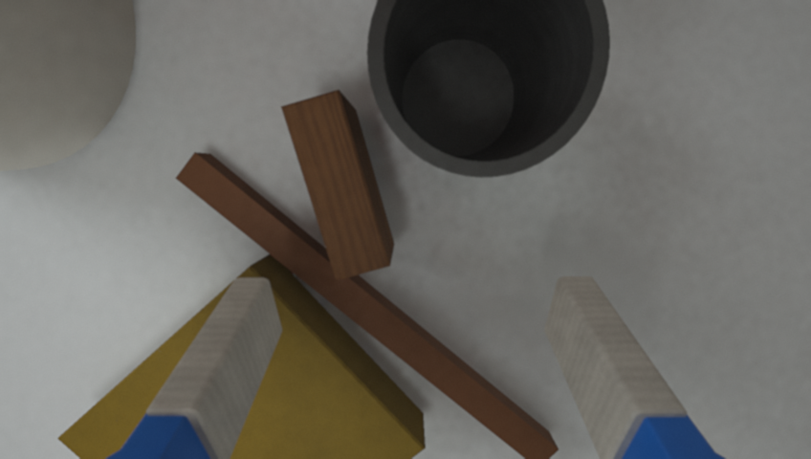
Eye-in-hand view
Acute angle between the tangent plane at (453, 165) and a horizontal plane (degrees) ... 0
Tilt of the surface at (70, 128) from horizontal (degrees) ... 85
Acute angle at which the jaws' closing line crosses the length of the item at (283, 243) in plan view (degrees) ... 41
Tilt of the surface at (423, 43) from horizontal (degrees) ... 85
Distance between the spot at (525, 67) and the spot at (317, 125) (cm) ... 7
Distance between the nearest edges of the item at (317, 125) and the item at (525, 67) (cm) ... 1
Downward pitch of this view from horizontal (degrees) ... 81
